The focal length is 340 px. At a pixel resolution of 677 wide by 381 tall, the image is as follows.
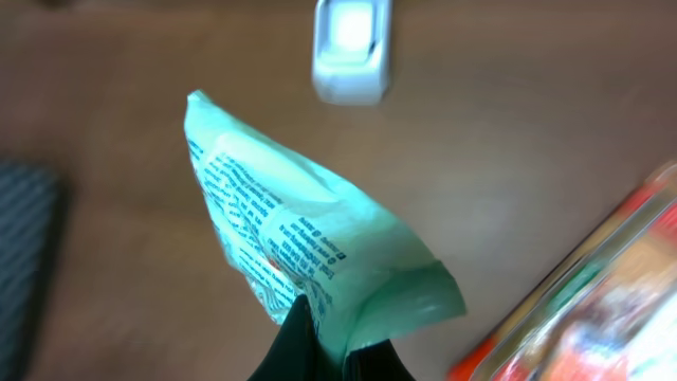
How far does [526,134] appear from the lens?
15.76 inches

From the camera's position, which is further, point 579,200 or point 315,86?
point 315,86

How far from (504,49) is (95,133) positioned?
0.677 m

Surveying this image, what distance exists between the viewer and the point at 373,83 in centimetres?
44.8

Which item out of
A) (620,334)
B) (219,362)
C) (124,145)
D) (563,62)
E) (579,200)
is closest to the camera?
(620,334)

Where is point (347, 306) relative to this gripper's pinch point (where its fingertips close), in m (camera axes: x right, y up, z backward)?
(0.003, 0.010, 0.021)

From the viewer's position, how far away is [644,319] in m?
0.286

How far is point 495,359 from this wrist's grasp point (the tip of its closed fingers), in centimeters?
31.6

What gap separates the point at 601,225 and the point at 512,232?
0.280ft

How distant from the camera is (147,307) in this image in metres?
0.501

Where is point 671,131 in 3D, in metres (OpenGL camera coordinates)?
(0.353, 0.060, -0.358)

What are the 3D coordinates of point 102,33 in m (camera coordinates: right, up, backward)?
(-0.464, 0.309, -0.675)

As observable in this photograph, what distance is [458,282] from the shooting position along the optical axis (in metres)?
0.387

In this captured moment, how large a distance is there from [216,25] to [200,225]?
34.5 cm

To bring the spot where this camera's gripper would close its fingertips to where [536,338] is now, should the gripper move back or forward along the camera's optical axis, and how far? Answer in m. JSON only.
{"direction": "forward", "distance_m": 0.225}

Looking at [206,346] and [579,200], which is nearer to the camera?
[579,200]

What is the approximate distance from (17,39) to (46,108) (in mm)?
231

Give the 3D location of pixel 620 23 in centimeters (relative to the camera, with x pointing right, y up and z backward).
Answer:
(33.2, 19.2, -39.7)

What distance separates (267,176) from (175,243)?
47.4 centimetres

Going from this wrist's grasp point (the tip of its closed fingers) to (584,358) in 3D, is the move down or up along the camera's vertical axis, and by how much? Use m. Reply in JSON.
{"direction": "down", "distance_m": 0.109}

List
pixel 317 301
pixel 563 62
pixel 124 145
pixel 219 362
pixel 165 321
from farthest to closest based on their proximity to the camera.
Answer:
1. pixel 124 145
2. pixel 165 321
3. pixel 219 362
4. pixel 563 62
5. pixel 317 301

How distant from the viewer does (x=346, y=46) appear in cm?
42.4

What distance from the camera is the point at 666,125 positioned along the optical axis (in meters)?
0.361

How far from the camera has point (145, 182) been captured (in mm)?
555

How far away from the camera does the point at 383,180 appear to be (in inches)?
17.26

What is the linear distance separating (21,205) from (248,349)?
0.374 metres

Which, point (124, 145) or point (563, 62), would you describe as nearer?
point (563, 62)
